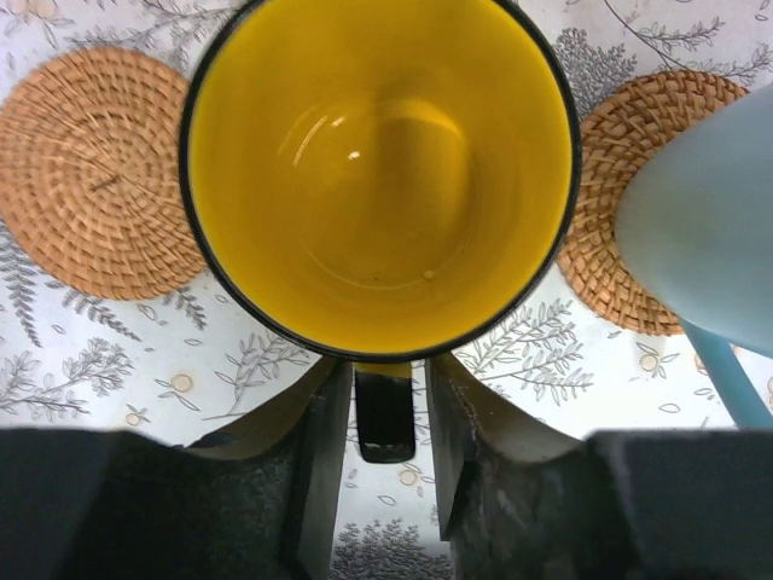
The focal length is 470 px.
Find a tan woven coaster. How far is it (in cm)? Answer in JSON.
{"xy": [89, 192], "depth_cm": 18.7}
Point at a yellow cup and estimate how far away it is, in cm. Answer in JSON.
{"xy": [379, 151], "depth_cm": 16.9}
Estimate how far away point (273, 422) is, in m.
0.084
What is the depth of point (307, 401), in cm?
9.4
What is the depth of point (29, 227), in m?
0.188
